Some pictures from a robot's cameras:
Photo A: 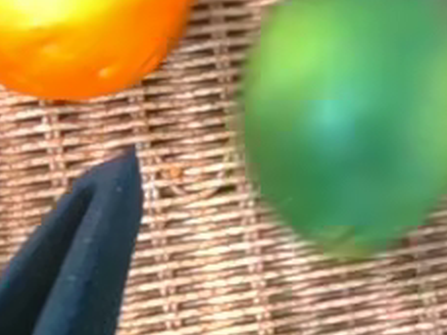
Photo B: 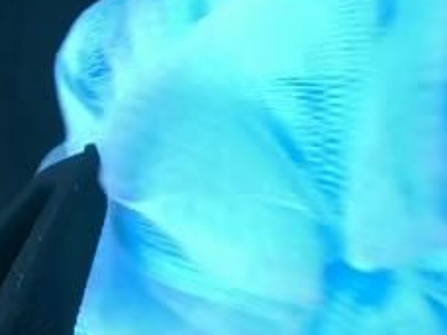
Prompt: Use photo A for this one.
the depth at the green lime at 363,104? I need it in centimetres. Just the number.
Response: 15.1

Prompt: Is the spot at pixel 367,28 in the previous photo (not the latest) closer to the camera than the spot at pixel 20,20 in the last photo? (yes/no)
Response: yes

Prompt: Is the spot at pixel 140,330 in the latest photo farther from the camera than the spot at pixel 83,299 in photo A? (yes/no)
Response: yes

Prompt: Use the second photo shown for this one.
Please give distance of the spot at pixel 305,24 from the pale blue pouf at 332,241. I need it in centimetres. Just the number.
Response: 4.3

